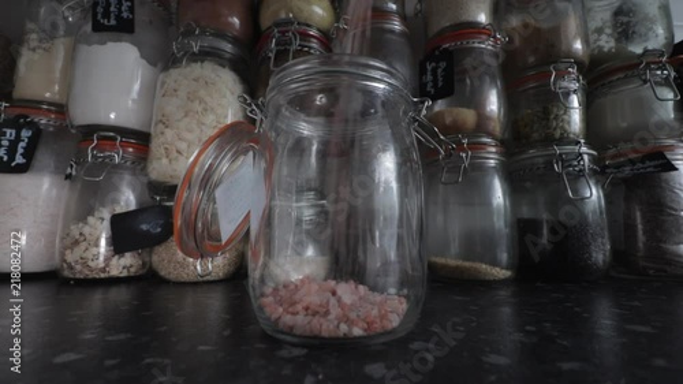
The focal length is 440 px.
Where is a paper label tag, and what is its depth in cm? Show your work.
Pixel: (235, 197)
Edge pixels: (223, 241), (249, 153)
Size in pixels = √((249 − 223)² + (241 − 153)²) = 92 px
True size ≈ 6.1 cm
Distance from the camera = focal length × true size / size in pixels = 440 × 6.1 / 92 = 29.2 cm
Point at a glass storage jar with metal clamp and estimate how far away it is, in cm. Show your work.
Pixel: (469, 212)
Edge pixels: (463, 137), (473, 279)
Size in pixels = √((473 − 463)² + (279 − 137)²) = 142 px
True size ≈ 15.7 cm
Distance from the camera = focal length × true size / size in pixels = 440 × 15.7 / 142 = 48.6 cm
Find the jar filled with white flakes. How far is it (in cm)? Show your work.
Pixel: (96, 205)
Edge pixels: (89, 278), (115, 134)
Size in pixels = √((115 − 89)² + (278 − 134)²) = 146 px
True size ≈ 16.1 cm
Distance from the camera = focal length × true size / size in pixels = 440 × 16.1 / 146 = 48.5 cm
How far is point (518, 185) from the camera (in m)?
0.519
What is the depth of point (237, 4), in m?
0.527
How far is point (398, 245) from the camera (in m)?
0.327
